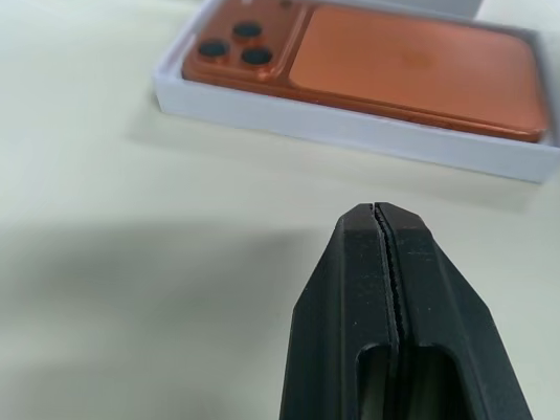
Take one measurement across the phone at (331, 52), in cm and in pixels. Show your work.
True size ≈ 15.7 cm
Edge pixels: (202, 29), (543, 92)
Size in pixels = √((543 − 202)² + (92 − 29)²) = 347 px
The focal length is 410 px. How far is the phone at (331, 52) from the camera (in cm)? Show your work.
Depth = focal length × true size ÷ size in pixels = 410 × 15.7 ÷ 347 = 18.6 cm
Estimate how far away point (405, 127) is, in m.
0.167
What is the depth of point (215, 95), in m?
0.172
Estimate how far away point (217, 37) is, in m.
0.187
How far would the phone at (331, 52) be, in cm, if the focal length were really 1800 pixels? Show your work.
Depth = focal length × true size ÷ size in pixels = 1800 × 15.7 ÷ 347 = 81.4 cm
